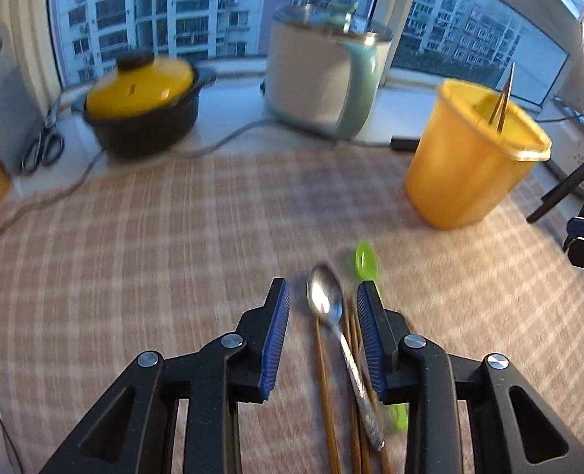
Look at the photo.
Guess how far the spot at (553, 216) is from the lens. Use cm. about 33.9 centimetres
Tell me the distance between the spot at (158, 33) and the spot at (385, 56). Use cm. about 38.8 centimetres
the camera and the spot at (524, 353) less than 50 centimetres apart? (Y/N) Y
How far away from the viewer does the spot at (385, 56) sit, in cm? about 30.1 centimetres
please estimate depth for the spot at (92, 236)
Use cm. about 23.8 centimetres
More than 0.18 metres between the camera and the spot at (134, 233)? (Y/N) Y
